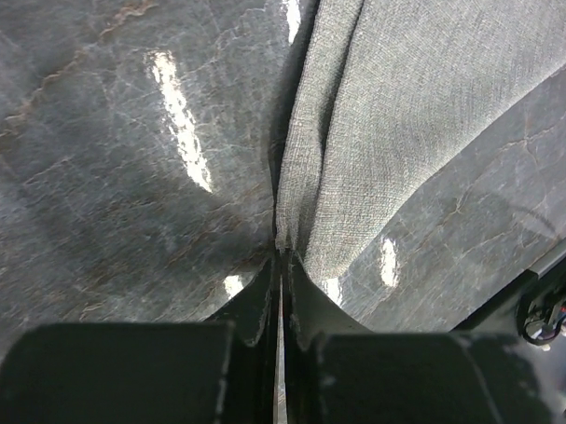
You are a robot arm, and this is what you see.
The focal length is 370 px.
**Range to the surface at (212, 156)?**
It's 121 millimeters away.

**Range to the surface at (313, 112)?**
It's 133 millimeters away.

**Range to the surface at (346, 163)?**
It's 146 millimeters away.

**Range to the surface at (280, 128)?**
It's 131 millimeters away.

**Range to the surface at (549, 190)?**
It's 287 millimeters away.

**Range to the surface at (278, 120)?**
It's 129 millimeters away.

